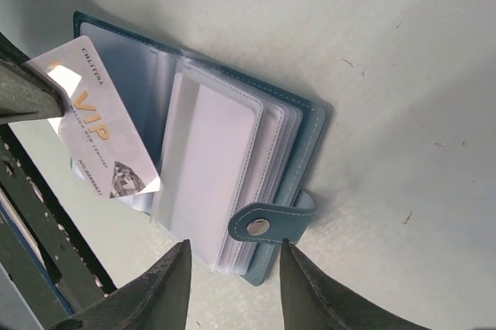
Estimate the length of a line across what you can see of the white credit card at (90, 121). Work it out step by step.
True size ≈ 8.3 cm
Endpoints: (55, 49), (127, 195)
Size in pixels = √((127 − 55)² + (195 − 49)²) = 163 px
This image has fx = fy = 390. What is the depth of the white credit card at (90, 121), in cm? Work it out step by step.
Distance from the camera = focal length × true size / size in pixels = 390 × 8.3 / 163 = 19.9 cm
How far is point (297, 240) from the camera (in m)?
0.18
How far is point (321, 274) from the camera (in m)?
0.11
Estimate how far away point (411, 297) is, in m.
0.17
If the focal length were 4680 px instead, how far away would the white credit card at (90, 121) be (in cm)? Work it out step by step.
Distance from the camera = focal length × true size / size in pixels = 4680 × 8.3 / 163 = 238.3 cm
